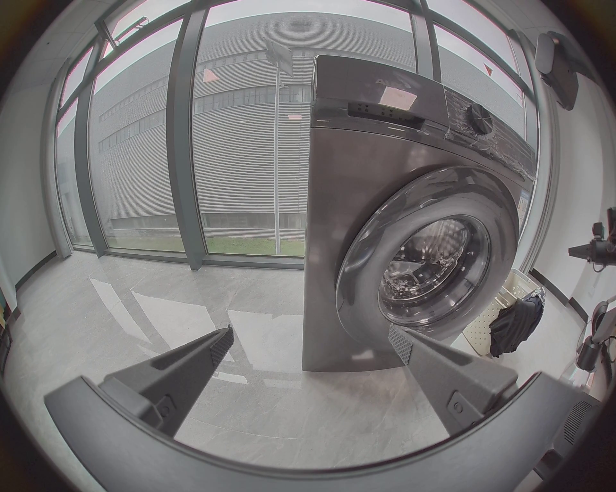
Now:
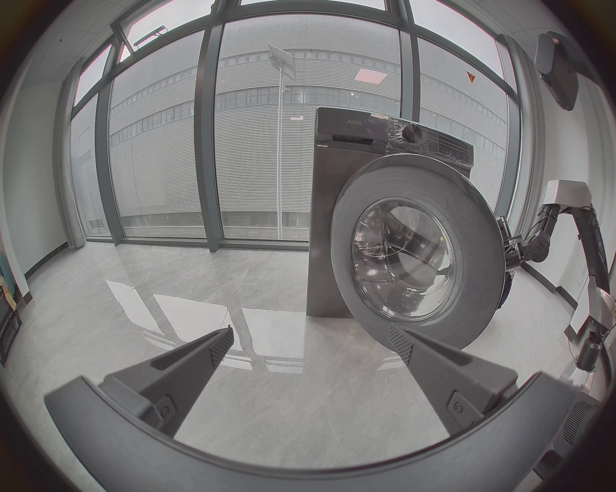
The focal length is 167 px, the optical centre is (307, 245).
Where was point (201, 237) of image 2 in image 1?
[182, 252]
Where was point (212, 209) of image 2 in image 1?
[191, 221]
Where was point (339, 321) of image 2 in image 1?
[345, 375]
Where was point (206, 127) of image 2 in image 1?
[182, 123]
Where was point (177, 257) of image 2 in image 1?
[155, 276]
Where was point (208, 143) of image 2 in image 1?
[183, 142]
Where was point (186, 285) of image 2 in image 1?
[161, 316]
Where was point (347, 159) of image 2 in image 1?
[376, 154]
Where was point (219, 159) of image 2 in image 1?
[198, 161]
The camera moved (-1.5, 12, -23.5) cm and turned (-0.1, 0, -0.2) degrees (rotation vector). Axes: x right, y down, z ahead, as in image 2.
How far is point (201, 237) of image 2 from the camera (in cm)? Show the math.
In image 1: (182, 252)
Lens distortion: too large to triangulate
Estimated depth ~ 137.9 cm
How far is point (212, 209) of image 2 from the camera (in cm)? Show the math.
In image 1: (191, 221)
Lens distortion: too large to triangulate
Estimated depth ~ 120.5 cm
